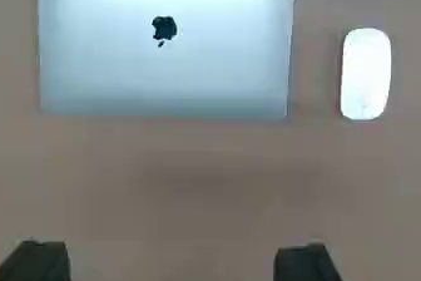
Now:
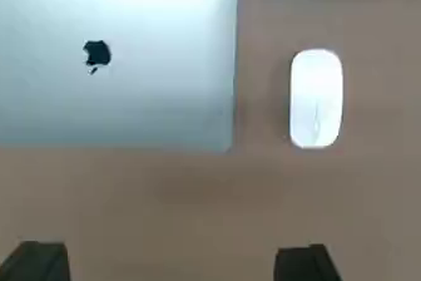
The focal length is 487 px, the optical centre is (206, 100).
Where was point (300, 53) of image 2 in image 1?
[352, 31]
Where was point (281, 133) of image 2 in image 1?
[331, 107]
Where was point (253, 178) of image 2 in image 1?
[303, 149]
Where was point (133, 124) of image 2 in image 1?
[194, 96]
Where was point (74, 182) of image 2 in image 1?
[137, 150]
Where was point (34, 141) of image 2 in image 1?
[101, 110]
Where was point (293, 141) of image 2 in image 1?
[343, 113]
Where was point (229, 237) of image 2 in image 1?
[279, 204]
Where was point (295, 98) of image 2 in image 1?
[345, 74]
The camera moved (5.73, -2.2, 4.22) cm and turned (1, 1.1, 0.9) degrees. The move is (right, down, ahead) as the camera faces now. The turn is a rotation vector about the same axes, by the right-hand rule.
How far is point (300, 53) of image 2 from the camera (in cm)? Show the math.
Same point in image 1: (352, 31)
Lens distortion: small
With the camera's turn undone = (352, 31) rotated by (-1, -1.1, -0.9) degrees = (341, 38)
Shift in x = 341 - 300 = 41 px
Pixels from centre = 341 - 206 = 135 px
Depth = (focal length * move right - pixels from centre * move ahead) / shift = (487 * 5.73 - 135 * 4.22) / 41 = (2790.51 - 569.7) / 41 = 2220.81 / 41 = 54.2 cm
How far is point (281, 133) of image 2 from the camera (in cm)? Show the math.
Same point in image 1: (331, 107)
Lens distortion: small
With the camera's turn undone = (331, 107) rotated by (-1, -1.1, -0.9) degrees = (321, 114)
Shift in x = 321 - 281 = 40 px
Pixels from centre = 321 - 206 = 115 px
Depth = (focal length * move right - pixels from centre * move ahead) / shift = (487 * 5.73 - 115 * 4.22) / 40 = (2790.51 - 485.3) / 40 = 2305.21 / 40 = 57.6 cm
